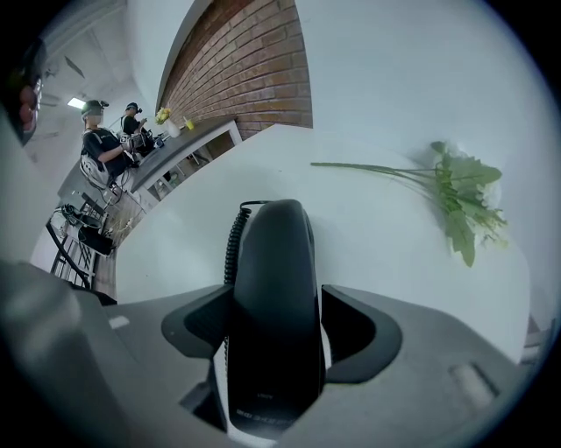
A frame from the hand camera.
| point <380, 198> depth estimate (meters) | 0.14 |
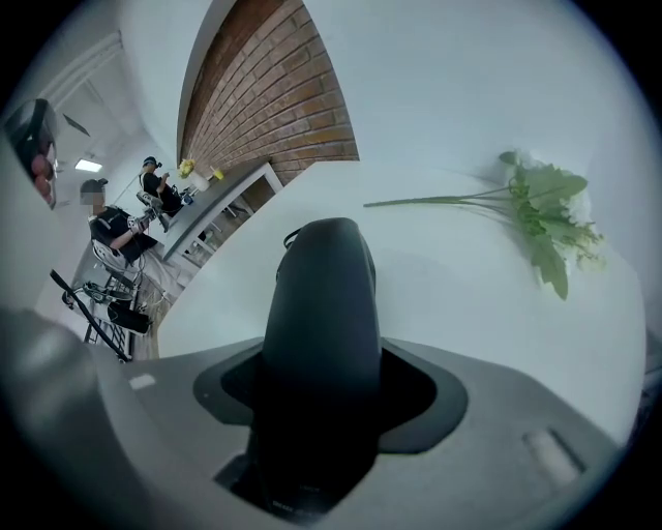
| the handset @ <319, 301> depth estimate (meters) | 0.08 |
